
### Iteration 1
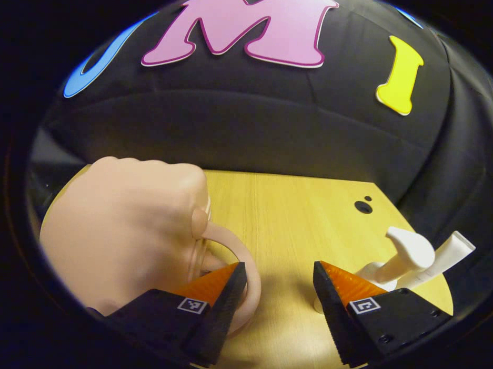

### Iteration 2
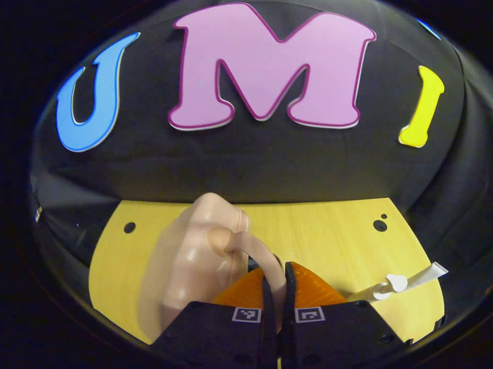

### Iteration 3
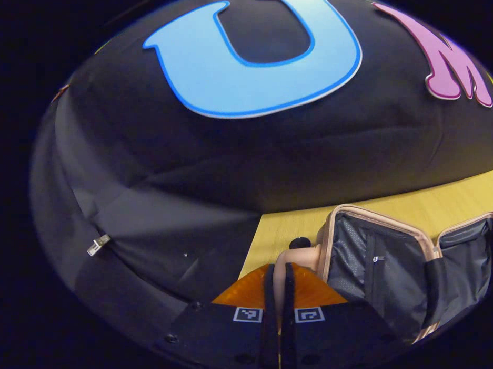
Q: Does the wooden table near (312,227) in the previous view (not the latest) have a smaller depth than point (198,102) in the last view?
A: No
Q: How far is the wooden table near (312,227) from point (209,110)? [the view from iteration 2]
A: Around 42.6 centimetres
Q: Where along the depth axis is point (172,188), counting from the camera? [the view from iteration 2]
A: Around 42.9 centimetres
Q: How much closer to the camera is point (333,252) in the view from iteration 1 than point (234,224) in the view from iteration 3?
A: 22.4 centimetres
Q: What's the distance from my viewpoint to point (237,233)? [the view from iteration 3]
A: Around 48.7 centimetres
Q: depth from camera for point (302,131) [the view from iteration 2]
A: Around 30.3 centimetres
